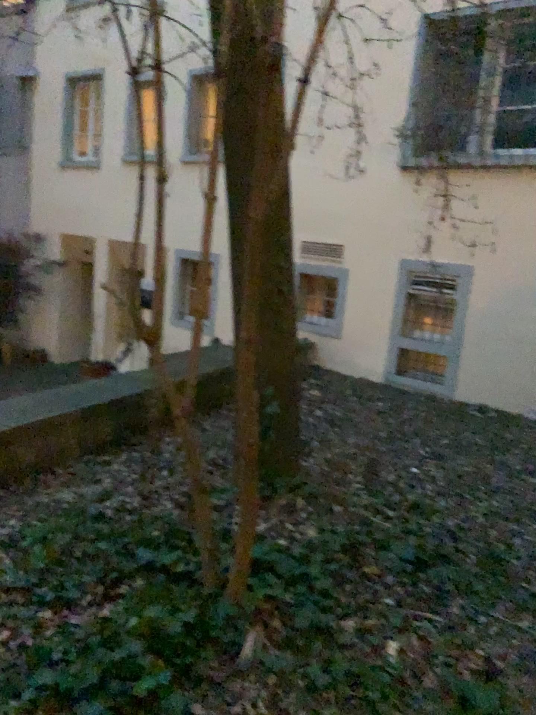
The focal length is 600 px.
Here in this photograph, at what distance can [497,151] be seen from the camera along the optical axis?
2.08m

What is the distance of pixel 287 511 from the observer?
2.85m

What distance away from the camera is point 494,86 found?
6.72ft

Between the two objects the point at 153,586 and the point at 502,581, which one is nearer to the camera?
the point at 153,586

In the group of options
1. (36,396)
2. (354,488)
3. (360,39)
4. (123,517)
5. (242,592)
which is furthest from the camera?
(36,396)

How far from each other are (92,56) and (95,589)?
223 cm

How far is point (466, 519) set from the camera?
310cm

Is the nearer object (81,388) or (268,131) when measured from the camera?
(268,131)

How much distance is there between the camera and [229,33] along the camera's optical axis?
2799 mm

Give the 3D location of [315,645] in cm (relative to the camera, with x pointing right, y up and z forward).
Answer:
(16, -100, 202)

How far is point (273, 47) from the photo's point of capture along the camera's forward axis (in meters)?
2.86

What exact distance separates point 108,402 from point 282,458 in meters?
1.88

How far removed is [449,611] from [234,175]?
2165mm

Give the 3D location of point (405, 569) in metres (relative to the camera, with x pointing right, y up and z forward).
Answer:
(0.59, -0.95, 2.58)

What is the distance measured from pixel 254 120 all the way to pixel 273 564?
2.06 m

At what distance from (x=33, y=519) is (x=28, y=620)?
91 cm

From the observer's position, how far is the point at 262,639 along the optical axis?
2002mm

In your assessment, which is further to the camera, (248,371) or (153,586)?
(153,586)

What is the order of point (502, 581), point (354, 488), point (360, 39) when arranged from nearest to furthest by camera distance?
point (360, 39), point (502, 581), point (354, 488)

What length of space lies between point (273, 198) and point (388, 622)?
201 centimetres

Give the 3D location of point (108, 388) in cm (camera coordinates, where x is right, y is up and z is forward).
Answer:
(-114, -28, 431)

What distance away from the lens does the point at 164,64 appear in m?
1.93

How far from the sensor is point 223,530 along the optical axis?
2271 millimetres
